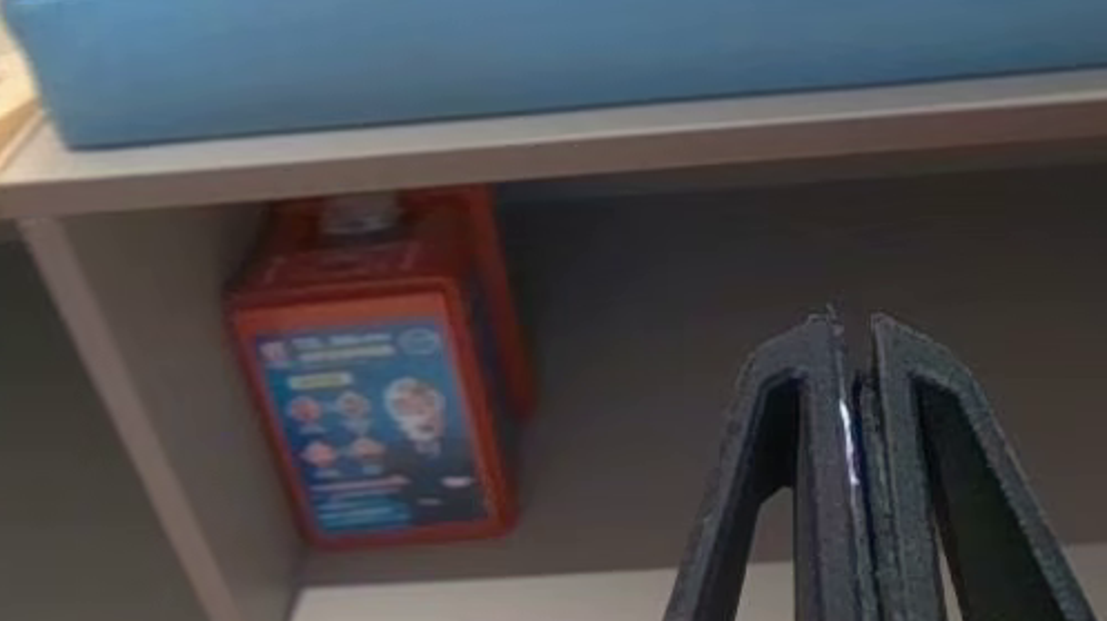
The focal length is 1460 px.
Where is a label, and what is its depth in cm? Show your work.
Position in the image: (368, 395)
Edge pixels: (285, 446), (470, 405)
Size in the image = √((470 - 285)² + (446 - 405)²) = 189 px
Real size ≈ 11.7 cm
Depth = focal length × real size / size in the image = 1460 × 11.7 / 189 = 90.4 cm
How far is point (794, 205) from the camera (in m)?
1.16
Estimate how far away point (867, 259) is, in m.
1.11
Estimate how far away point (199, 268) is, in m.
0.79
